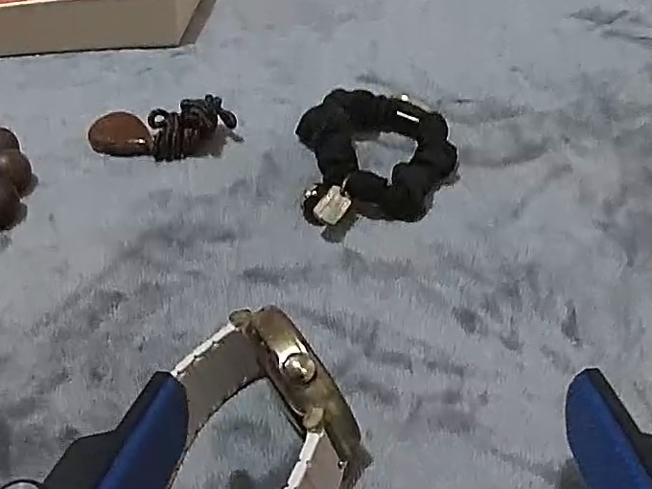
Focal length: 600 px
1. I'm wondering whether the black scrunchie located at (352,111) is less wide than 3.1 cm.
No
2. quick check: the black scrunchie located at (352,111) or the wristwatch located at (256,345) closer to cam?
wristwatch
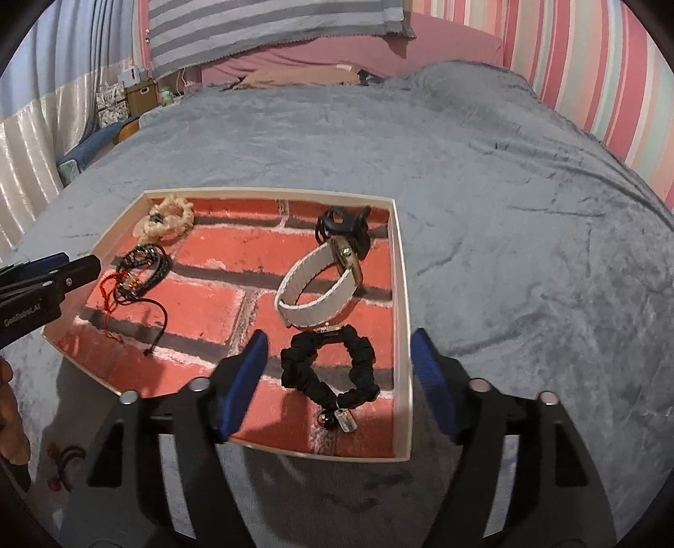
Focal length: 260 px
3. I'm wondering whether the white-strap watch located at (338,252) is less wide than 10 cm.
Yes
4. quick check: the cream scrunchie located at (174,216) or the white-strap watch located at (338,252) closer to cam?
white-strap watch
